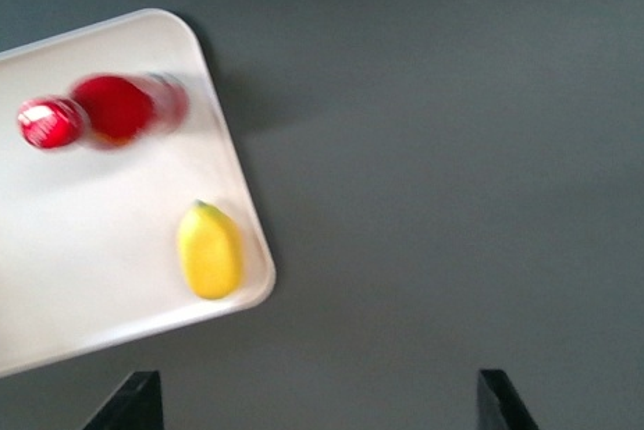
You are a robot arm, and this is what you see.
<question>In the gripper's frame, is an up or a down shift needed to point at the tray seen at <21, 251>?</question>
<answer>down</answer>
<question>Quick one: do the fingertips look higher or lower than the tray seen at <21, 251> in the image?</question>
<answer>lower</answer>
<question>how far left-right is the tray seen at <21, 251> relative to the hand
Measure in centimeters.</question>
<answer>left 28.0cm</answer>
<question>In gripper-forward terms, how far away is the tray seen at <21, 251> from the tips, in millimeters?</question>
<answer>312mm</answer>
